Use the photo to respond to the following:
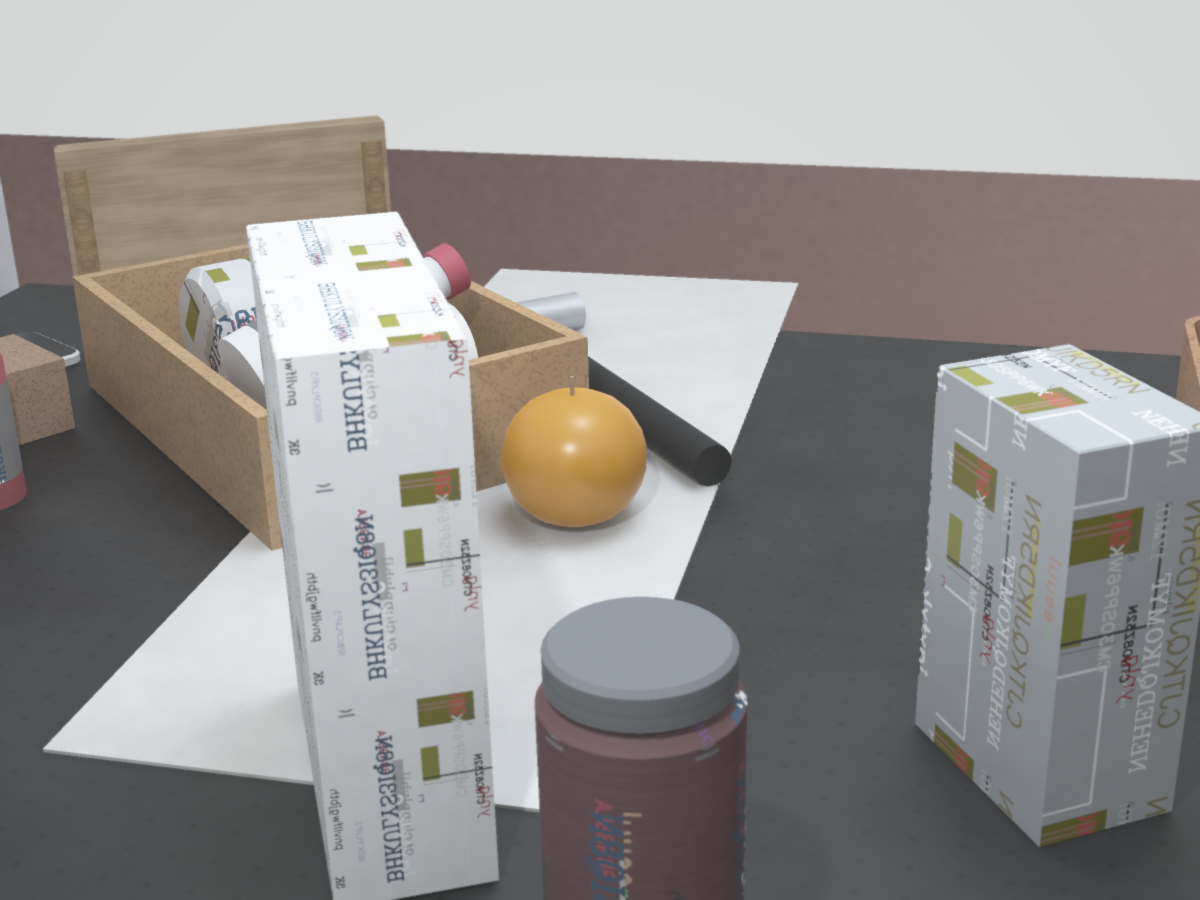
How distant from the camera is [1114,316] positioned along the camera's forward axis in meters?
3.945

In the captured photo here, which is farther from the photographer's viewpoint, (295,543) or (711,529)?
(711,529)

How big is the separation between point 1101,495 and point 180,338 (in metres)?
0.711

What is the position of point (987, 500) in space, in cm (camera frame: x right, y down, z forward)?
(14.5, 1.9, 61.1)

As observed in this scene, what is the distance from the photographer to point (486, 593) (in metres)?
0.807

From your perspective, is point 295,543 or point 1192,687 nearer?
point 295,543

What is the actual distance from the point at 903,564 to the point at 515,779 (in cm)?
26.2

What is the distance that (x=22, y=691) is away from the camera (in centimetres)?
73.6

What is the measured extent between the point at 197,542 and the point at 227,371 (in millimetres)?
105

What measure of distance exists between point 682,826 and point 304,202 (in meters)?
1.803

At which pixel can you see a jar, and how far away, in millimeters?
(641, 754), 467 millimeters

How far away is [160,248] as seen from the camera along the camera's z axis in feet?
7.001

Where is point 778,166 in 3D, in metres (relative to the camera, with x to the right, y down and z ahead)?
(0.588, -0.934, 5.395)

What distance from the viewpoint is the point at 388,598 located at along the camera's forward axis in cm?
54.6

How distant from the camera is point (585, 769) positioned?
47.3 cm

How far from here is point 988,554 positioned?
24.27 inches

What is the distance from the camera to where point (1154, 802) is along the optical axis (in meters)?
0.628

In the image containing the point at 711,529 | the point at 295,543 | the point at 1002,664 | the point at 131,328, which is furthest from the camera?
the point at 131,328
